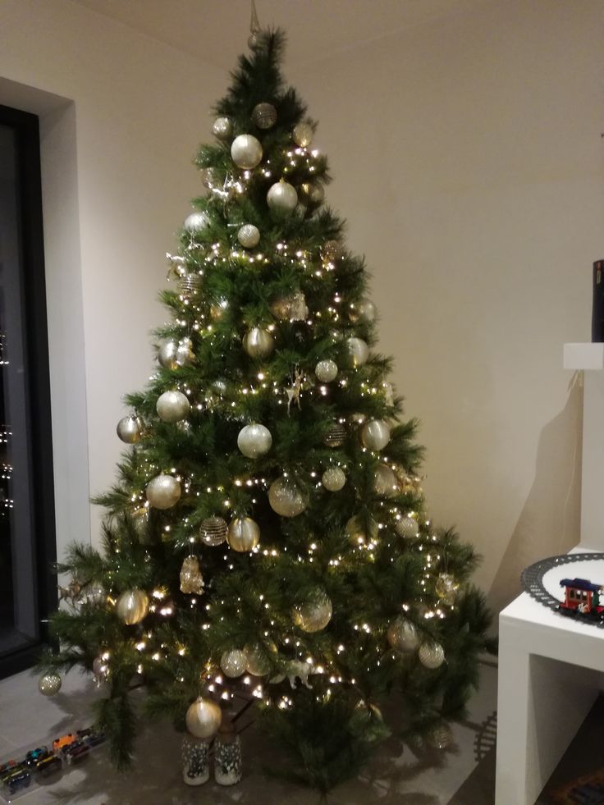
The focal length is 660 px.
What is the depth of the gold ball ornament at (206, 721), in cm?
151.8
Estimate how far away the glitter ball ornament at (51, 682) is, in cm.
178.8
